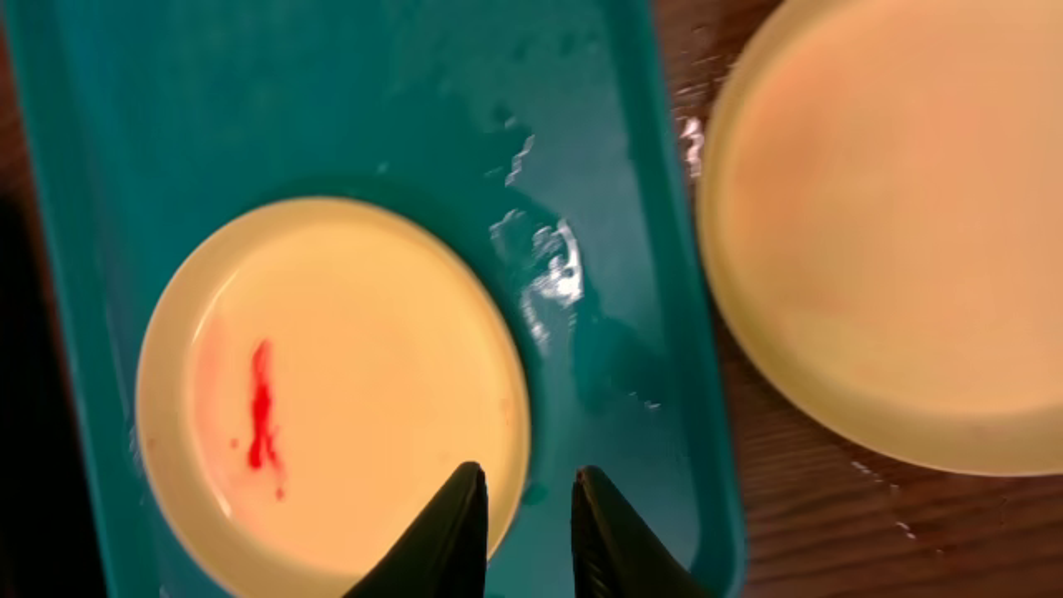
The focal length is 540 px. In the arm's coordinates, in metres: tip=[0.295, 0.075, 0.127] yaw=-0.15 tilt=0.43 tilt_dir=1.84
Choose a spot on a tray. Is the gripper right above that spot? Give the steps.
Tray: pixel (467, 113)
Going straight down, the gripper lands at: (586, 370)
Offset right in the image: about -0.052 m
Offset up in the image: about 0.107 m
Image right, in the arm's axes = (cos(yaw), sin(yaw)) = (cos(-0.15), sin(-0.15)) = (0.989, -0.149)
Image up, in the arm's axes = (-sin(yaw), cos(yaw)) = (0.149, 0.989)
Move = offset right * image right + offset up * image up = -0.052 * (0.989, -0.149) + 0.107 * (0.149, 0.989) = (-0.035, 0.114) m
Target = tip + move = (0.295, 0.075) + (-0.035, 0.114) = (0.260, 0.189) m
Distance to move = sqrt((-0.035)^2 + 0.114^2) = 0.119 m
Lined up (within 0.02 m)? 0.119 >= 0.02, so no
